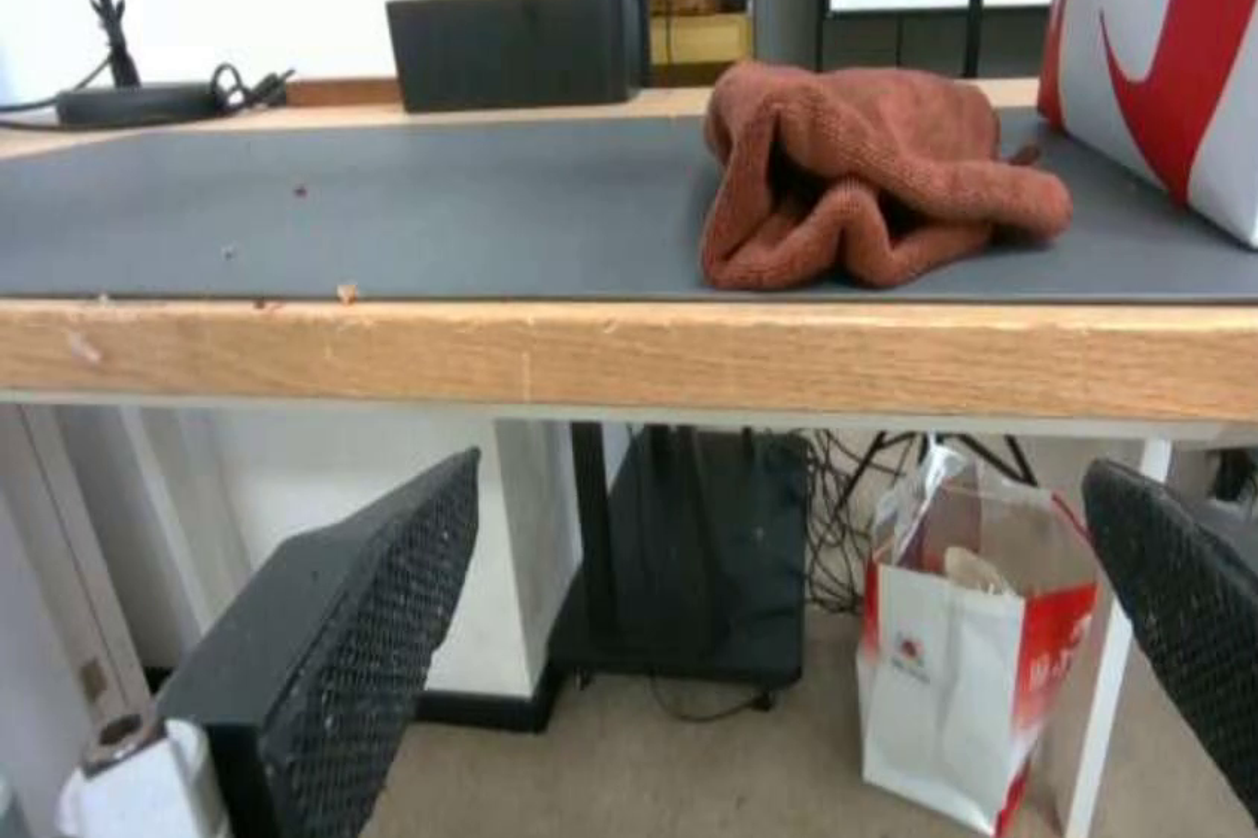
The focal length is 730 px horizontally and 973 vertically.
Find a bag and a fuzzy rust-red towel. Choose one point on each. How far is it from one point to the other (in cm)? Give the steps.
Bag: at (981, 635), depth ≈ 96.2 cm
Fuzzy rust-red towel: at (866, 169), depth ≈ 21.2 cm
Offset in the image plane ≈ 39.1 cm
Depth offset = 96.2 - 21.2 = 75.0 cm
Total distance = √(offset in the image plane² + depth offset²) = √(39.1² + 75.0²) = 84.6 cm
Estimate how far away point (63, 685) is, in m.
1.02
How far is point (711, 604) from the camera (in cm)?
129.4
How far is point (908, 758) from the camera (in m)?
1.07
